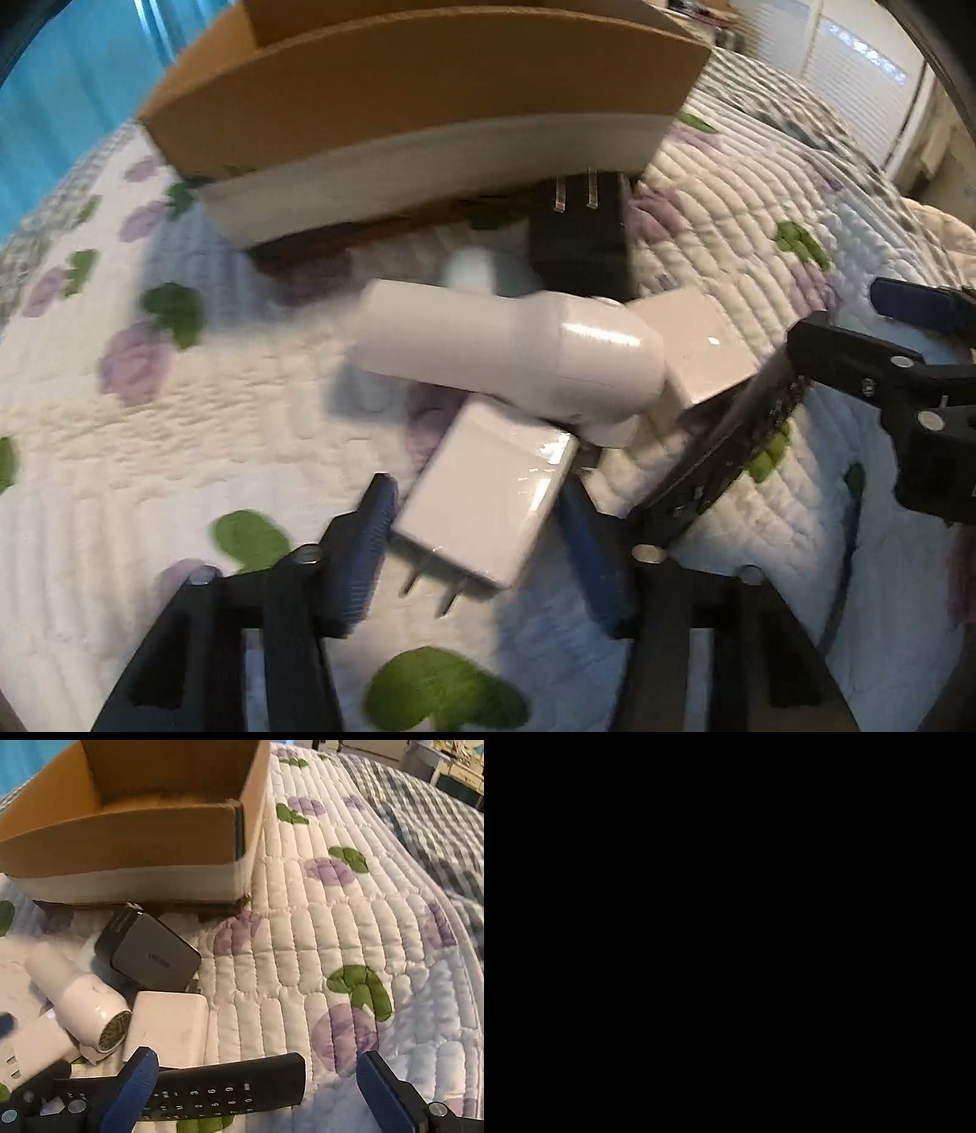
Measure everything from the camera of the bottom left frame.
Question: What distance separates the surface at (x=464, y=821) from the camera? Answer in metres. A rough figure will do. Digits only.
Answer: 0.26

Question: does the quilted bed at (x=346, y=926) sit closer to the lens than the black remote at (x=224, y=1089) does
(Y/N)
Answer: N.

Question: Which lies at a shorter distance from the camera: the cardboard box at (x=136, y=826) or the black charger at (x=149, y=954)?
Answer: cardboard box

Question: Can you tell me which is farther away, the surface at (x=323, y=941) or the surface at (x=287, y=887)?
Answer: surface at (x=287, y=887)

Question: Please determine whether the surface at (x=316, y=1035) is closer to the camera than the surface at (x=111, y=1089). (Y/N)
Answer: N.

Question: Am I right that the surface at (x=86, y=918) is closer to the camera than the surface at (x=303, y=1022), or not? (Y/N)
Answer: N.

